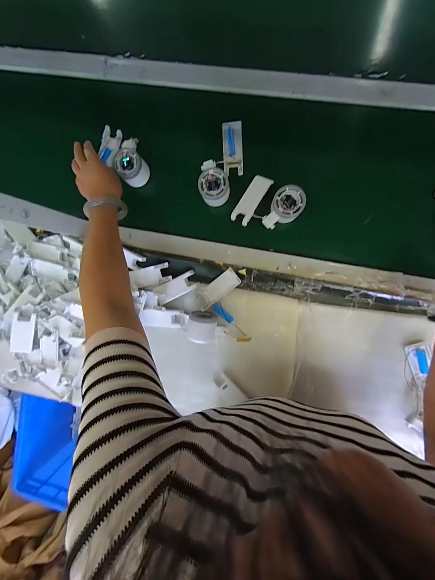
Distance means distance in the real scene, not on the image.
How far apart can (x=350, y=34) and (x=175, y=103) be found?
46.0 centimetres

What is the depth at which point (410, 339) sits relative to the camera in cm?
42.8

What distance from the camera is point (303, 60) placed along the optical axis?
0.57 m

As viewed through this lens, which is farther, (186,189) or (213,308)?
(186,189)

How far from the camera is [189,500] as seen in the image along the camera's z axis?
0.15 metres

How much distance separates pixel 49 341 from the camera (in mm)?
469

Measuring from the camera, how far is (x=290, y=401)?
0.34 m

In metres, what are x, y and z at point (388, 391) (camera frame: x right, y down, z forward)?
(0.362, 0.215, 0.453)

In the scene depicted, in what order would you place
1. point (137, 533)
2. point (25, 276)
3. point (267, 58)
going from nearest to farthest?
point (137, 533) < point (25, 276) < point (267, 58)

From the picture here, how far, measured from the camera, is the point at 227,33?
535 millimetres

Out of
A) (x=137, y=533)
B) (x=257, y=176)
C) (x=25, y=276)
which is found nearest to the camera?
(x=137, y=533)

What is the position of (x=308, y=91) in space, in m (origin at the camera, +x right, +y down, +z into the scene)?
(0.181, -0.396, 0.428)

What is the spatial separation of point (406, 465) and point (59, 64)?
3.110 ft

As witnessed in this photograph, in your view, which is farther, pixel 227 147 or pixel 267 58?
pixel 267 58

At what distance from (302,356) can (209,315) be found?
0.22 meters

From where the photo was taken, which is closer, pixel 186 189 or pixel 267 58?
pixel 186 189

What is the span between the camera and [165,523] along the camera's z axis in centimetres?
14.1

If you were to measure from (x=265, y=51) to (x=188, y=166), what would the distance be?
0.41 metres

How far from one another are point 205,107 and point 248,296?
41.8 centimetres

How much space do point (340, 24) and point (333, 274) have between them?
60.5 centimetres

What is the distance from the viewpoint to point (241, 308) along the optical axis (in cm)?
46.3

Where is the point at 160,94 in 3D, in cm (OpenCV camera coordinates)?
(-11.8, -40.7, 44.6)

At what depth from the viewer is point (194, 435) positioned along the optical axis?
20.1cm
